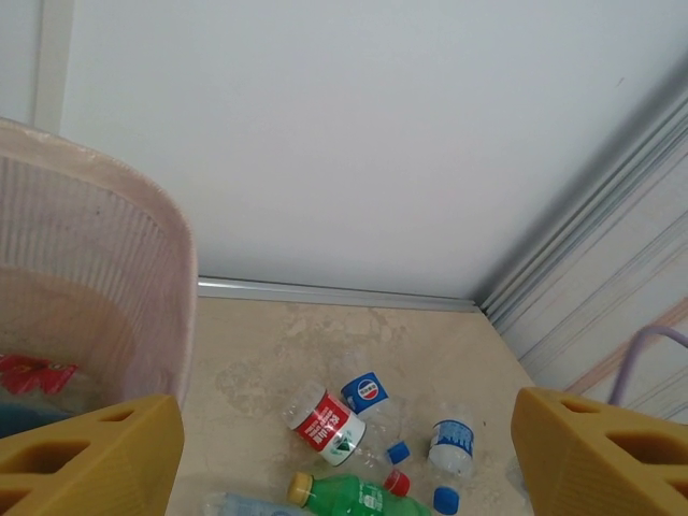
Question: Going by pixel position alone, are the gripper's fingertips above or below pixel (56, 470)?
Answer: In the image, the gripper's fingertips are above pixel (56, 470).

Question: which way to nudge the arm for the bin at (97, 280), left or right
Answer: Should be left.

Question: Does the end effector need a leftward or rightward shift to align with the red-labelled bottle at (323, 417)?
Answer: It's left for the red-labelled bottle at (323, 417).

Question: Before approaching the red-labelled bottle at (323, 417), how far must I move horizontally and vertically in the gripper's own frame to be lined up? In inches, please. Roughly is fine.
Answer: It's 1in left and 12in down.

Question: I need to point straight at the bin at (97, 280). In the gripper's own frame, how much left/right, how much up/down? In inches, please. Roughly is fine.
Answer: It's 7in left and 3in down in the gripper's frame.

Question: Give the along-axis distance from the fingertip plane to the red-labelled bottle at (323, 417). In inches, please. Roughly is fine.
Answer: About 11in, forward only.

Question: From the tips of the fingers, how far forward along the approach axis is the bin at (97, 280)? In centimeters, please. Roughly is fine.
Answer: 20cm forward.

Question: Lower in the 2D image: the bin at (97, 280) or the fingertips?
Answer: In the 2D image, the fingertips appear lower than the bin at (97, 280).

